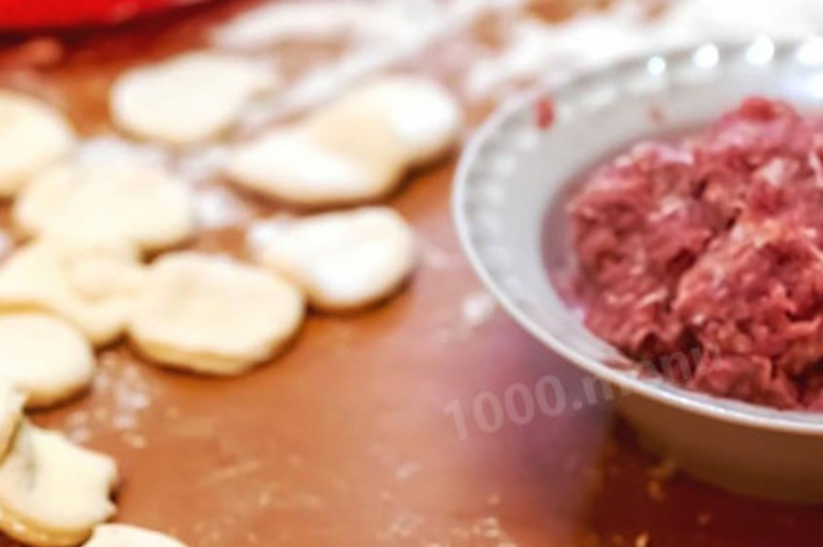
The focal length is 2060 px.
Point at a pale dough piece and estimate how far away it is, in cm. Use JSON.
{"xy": [322, 159], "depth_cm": 68.6}
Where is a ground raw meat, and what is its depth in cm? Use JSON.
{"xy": [816, 263], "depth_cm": 52.8}
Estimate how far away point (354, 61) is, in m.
0.76
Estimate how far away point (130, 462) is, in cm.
57.4
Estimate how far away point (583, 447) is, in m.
0.59
